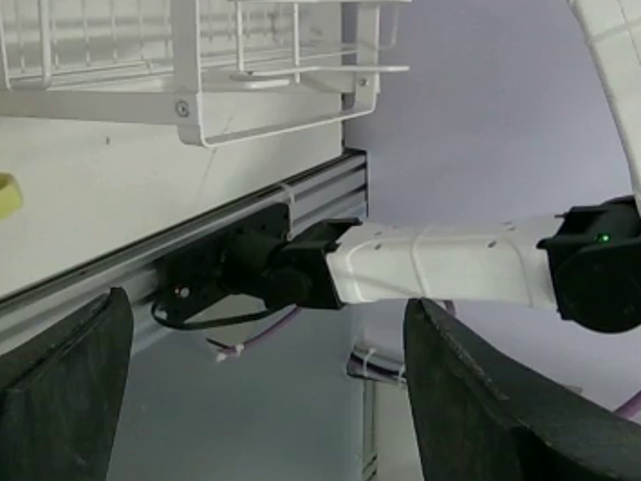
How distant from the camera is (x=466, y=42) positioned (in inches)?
32.39

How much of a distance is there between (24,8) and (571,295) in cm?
43.3

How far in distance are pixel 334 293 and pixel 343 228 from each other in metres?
0.061

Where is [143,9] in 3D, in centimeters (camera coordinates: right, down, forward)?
(-14.7, -19.1, 57.7)

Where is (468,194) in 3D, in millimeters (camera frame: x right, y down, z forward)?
(184, -58, 889)

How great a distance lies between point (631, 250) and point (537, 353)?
0.482 m

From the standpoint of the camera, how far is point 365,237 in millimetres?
614

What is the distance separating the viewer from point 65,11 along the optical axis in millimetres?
513

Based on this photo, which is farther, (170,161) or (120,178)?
(170,161)

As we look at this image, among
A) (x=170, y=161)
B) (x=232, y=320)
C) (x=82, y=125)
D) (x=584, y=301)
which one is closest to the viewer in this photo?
(x=584, y=301)

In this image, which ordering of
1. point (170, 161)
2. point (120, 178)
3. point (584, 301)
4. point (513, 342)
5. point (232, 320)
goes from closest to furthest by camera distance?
point (584, 301), point (120, 178), point (170, 161), point (232, 320), point (513, 342)

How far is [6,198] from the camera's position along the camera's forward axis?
15.17 inches

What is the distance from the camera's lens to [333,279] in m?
0.622

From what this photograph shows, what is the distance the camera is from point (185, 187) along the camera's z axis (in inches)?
26.08

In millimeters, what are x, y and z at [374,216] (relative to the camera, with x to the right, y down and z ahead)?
(73, -34, 974)

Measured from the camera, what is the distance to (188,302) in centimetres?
67.1

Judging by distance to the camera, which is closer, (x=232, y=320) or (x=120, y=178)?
(x=120, y=178)

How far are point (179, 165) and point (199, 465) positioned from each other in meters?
0.327

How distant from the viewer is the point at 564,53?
2.528 feet

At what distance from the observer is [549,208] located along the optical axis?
2.755ft

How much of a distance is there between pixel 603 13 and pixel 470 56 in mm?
411

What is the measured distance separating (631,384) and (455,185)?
0.317 meters

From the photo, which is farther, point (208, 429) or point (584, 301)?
point (208, 429)
